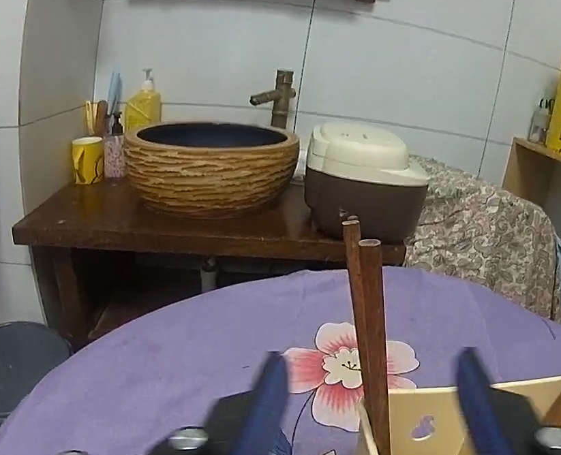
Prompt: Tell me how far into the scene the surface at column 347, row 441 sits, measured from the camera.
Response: The estimated depth of the surface at column 347, row 441 from the camera is 12.9 in.

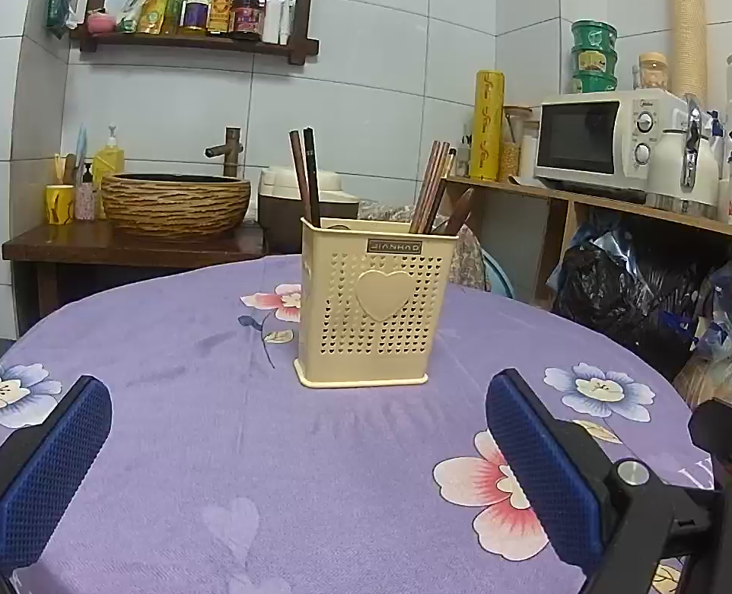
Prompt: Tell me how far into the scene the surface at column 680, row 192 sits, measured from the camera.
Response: The estimated depth of the surface at column 680, row 192 from the camera is 29.5 in.

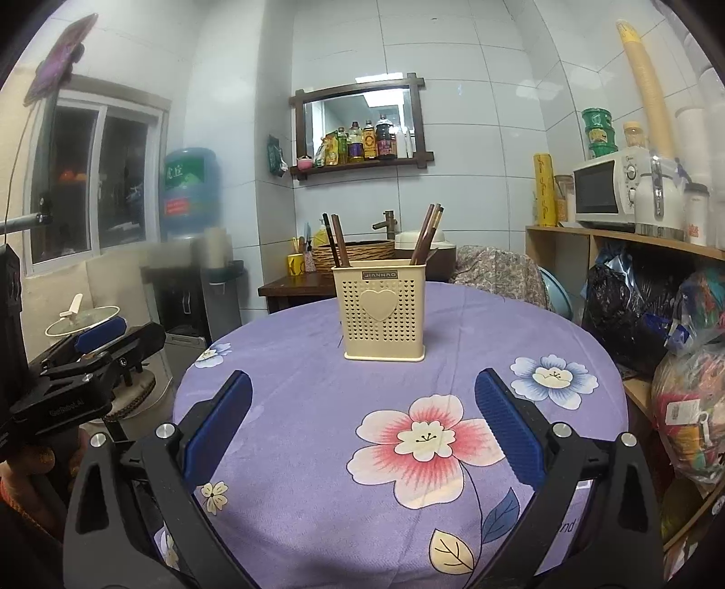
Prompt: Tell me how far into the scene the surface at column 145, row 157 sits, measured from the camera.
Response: The estimated depth of the surface at column 145, row 157 from the camera is 37.4 in.

